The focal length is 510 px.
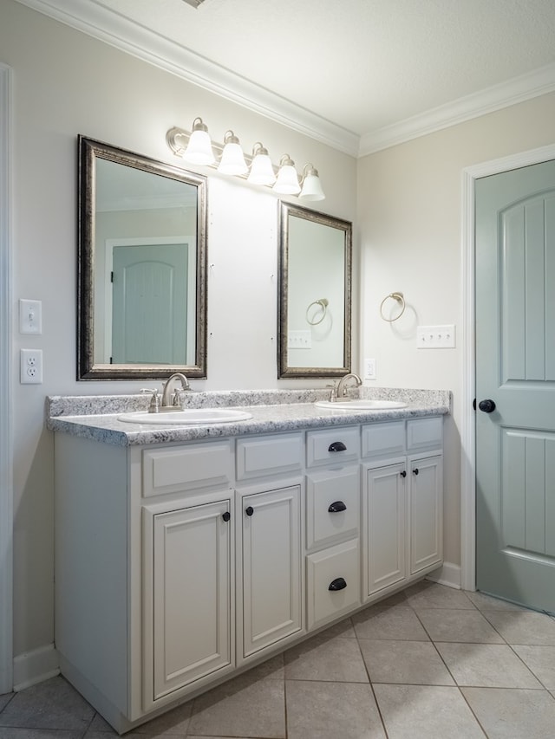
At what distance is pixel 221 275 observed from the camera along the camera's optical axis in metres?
2.30

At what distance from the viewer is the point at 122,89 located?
6.48ft

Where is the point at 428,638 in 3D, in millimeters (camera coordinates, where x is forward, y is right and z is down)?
(2006, 591, 1054)

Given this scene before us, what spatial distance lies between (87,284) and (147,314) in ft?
0.90

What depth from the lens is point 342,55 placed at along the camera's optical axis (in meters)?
2.12

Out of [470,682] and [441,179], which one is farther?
[441,179]

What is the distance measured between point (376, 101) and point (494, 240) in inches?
34.9

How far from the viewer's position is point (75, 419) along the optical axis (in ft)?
5.59

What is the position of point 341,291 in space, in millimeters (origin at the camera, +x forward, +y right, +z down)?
(2854, 354, -434)

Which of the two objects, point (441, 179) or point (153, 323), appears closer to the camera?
point (153, 323)

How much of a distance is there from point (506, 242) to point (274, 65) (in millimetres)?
1294

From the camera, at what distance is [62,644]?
173 cm

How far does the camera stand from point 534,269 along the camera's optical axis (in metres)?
2.27

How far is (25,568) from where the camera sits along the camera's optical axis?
5.65 ft

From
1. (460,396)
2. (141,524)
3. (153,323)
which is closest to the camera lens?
(141,524)

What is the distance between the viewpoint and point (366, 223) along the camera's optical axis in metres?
2.93

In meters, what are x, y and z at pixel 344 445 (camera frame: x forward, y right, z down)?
(2.01, 0.26, 0.30)

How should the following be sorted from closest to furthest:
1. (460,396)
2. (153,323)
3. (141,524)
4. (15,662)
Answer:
(141,524)
(15,662)
(153,323)
(460,396)

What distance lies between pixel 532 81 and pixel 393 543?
211 cm

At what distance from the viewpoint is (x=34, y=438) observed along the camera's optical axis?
68.4 inches

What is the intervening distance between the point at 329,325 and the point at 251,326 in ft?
1.77

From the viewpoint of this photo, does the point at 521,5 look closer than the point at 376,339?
Yes

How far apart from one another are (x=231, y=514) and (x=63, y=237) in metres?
1.13
